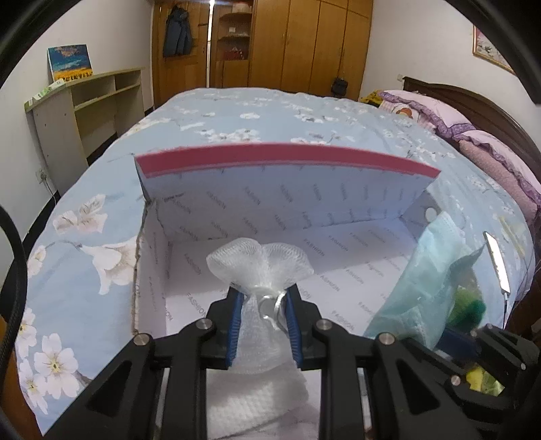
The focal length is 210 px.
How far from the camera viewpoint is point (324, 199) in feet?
0.563

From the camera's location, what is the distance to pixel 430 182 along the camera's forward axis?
0.554 ft

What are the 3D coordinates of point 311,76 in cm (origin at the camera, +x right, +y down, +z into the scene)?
(66.2, -207.4, 214.8)

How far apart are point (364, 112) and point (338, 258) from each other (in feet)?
3.669

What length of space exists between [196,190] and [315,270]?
0.114 meters

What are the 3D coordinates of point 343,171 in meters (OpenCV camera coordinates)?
(0.062, -0.046, 0.146)

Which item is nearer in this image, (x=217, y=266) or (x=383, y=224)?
(x=217, y=266)

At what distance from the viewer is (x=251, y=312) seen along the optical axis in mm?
101

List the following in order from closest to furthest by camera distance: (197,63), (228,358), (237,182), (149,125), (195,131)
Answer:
(228,358), (237,182), (195,131), (149,125), (197,63)

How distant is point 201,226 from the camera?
0.164m

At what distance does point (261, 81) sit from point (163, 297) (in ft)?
9.360

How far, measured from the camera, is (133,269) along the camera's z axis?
0.145 m

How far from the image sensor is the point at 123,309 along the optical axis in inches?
4.91

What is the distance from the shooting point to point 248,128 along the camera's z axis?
404 millimetres

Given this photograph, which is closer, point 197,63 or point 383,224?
point 383,224

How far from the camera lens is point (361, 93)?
2.289 m

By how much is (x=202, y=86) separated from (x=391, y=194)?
3.205m
